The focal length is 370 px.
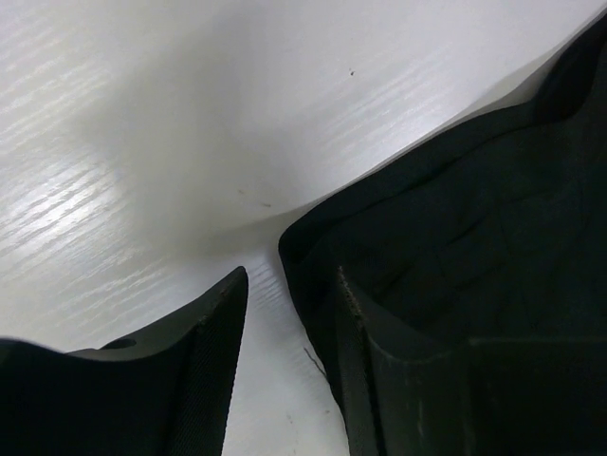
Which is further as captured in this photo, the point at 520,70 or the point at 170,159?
the point at 520,70

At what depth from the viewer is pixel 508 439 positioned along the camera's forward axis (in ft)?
0.100

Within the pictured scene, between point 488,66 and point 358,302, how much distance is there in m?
0.139

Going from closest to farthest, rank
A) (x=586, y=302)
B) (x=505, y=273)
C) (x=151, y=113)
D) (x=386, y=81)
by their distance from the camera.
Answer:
1. (x=151, y=113)
2. (x=386, y=81)
3. (x=505, y=273)
4. (x=586, y=302)

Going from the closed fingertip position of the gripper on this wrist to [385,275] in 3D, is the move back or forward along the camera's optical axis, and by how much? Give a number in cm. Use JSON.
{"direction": "forward", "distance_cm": 3.5}

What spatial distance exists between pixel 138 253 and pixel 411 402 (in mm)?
130

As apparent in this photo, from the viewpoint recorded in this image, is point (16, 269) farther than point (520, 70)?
No

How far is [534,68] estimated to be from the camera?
182mm

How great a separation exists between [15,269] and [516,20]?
9.33 inches

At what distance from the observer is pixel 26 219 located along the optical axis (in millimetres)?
134

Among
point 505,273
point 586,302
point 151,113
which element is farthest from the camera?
point 586,302

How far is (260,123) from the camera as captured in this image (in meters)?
0.149

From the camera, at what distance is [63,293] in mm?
146

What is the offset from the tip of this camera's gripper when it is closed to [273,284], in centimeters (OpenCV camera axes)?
(-0.8, 0.8, 2.4)

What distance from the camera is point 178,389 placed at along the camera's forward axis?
6.7 cm

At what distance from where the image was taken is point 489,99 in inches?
7.06

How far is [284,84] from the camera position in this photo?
0.484 ft

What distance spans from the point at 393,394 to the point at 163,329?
57 mm

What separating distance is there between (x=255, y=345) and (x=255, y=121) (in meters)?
0.105

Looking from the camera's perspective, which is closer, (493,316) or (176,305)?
(176,305)

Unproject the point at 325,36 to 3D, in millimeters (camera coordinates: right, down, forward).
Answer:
(9, -77, 147)

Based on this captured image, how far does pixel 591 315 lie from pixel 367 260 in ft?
0.567

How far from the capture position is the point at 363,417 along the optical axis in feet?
0.222

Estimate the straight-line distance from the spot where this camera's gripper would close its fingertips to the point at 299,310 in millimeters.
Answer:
36

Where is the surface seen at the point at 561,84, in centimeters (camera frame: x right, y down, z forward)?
(12.9, -7.4, 18.4)

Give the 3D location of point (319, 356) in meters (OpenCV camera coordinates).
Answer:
(0.008, 0.065, 0.193)

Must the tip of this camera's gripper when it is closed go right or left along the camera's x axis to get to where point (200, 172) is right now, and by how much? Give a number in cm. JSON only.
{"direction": "left", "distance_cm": 3.5}
